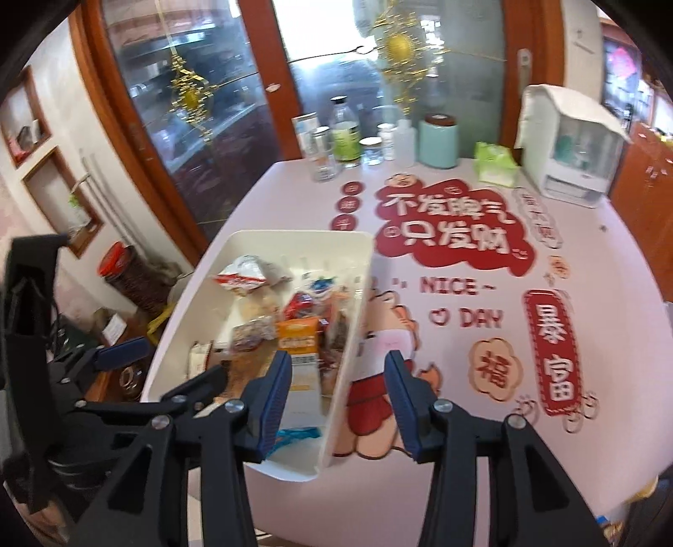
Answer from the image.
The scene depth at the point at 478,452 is 6.2 cm.
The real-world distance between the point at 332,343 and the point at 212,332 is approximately 20.5 cm.
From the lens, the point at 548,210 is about 44.0 cm away.
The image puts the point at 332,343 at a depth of 30.4 cm.
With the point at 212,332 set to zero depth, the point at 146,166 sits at 44.9 cm.
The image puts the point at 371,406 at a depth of 29.3 cm.
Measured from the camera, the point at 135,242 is 110.1 cm away.
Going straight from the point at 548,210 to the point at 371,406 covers 59.0 cm.
